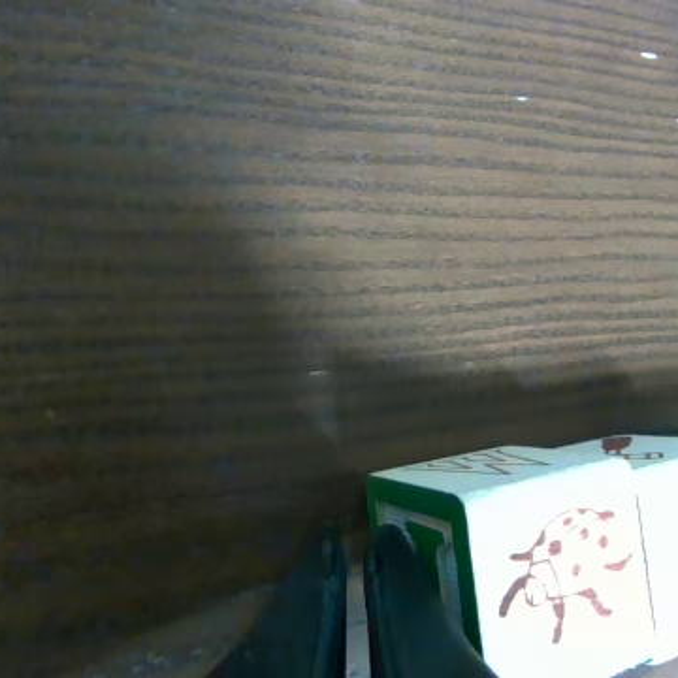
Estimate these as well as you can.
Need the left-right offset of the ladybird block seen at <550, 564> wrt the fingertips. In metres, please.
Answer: right 0.026 metres
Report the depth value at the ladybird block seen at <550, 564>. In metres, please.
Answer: roughly 0.081 metres
